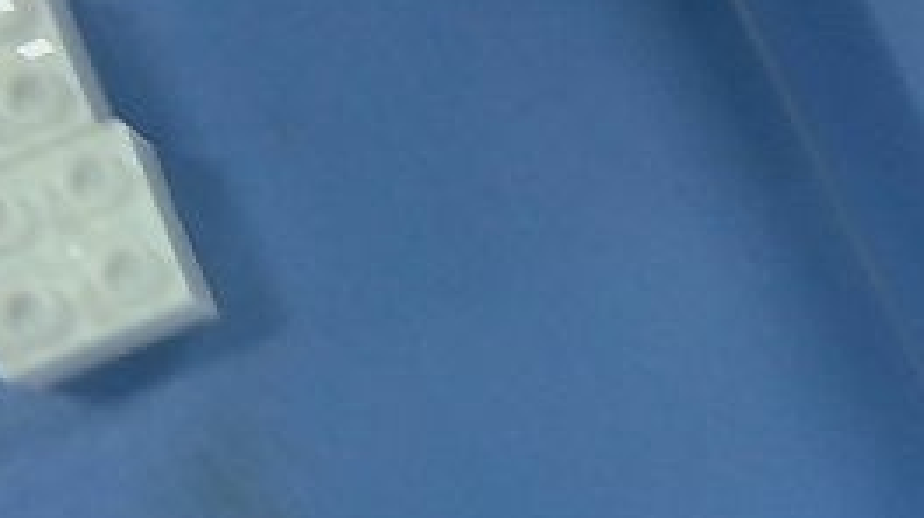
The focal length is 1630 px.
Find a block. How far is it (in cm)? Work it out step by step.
Location: (68, 239)
Opposite edges: (32, 153), (113, 358)
Span in pixels = √((113 − 32)² + (358 − 153)²) = 220 px
Physical span ≈ 3.5 cm
Distance = focal length × physical span ÷ span in pixels = 1630 × 3.5 ÷ 220 = 25.9 cm
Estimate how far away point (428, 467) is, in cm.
26.5
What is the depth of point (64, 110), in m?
0.26
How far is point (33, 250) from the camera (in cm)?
25.3
